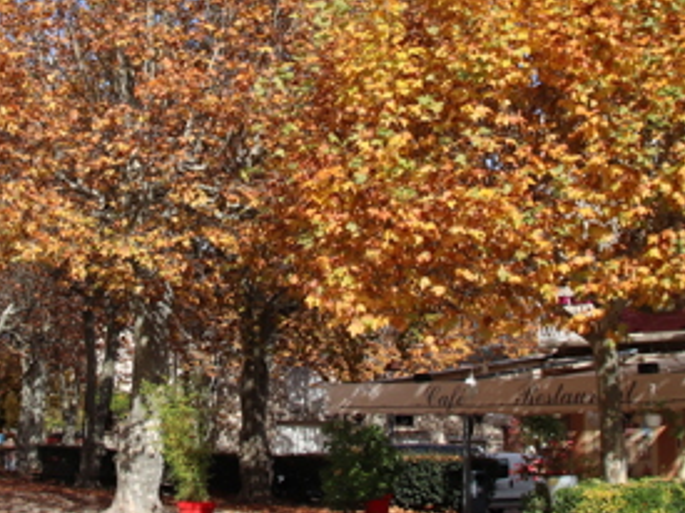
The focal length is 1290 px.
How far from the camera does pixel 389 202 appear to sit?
51.6 ft

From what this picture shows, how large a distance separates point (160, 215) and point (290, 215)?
14.7ft

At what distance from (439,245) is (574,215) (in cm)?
162

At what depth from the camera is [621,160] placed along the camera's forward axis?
52.2 feet

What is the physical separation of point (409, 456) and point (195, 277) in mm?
8645

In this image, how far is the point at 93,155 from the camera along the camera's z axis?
70.4 feet

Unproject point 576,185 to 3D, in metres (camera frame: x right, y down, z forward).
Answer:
(2.84, -0.89, 16.05)

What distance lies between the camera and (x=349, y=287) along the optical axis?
53.4 ft

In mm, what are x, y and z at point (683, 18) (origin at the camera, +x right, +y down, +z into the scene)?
(4059, -2854, 15608)

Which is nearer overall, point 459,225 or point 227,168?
point 459,225

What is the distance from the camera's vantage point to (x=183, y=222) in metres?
21.1

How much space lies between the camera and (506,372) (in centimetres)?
2268

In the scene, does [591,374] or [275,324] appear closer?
[591,374]

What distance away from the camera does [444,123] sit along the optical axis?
54.4 feet

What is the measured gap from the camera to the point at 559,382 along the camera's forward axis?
62.5 ft

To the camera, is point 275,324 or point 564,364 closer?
point 564,364

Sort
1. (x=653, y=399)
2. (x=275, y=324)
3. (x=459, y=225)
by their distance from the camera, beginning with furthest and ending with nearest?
(x=275, y=324)
(x=653, y=399)
(x=459, y=225)

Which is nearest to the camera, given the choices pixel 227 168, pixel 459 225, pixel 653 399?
pixel 459 225

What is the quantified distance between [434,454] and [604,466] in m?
14.8

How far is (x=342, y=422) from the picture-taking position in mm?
19332

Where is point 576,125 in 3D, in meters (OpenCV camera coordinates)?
(2.88, -1.63, 16.20)

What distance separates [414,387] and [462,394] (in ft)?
3.98

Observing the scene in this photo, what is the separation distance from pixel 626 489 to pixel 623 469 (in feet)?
2.66
